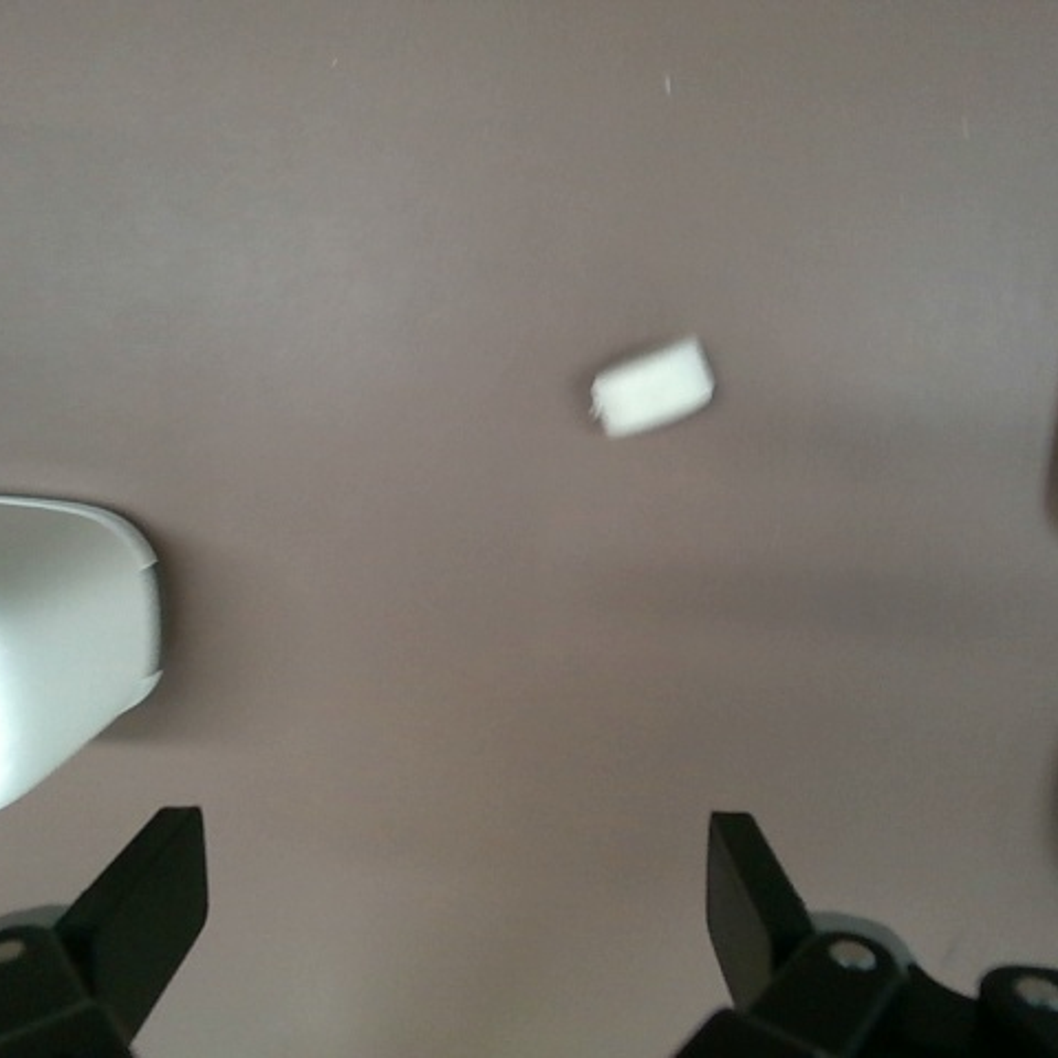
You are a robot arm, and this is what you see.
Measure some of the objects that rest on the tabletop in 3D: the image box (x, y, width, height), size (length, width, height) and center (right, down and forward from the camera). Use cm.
small white block: [591, 337, 123, 99], [6.5, 4.4, 2.9], [6.8, -7.6, 48.4] cm

